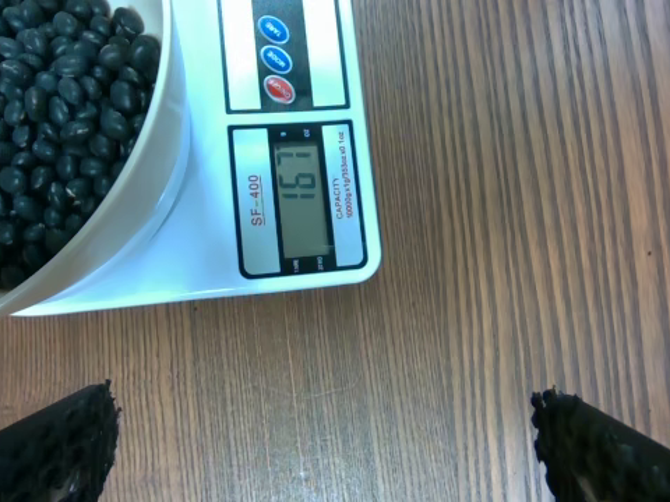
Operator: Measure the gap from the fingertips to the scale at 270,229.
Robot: 11.6 centimetres
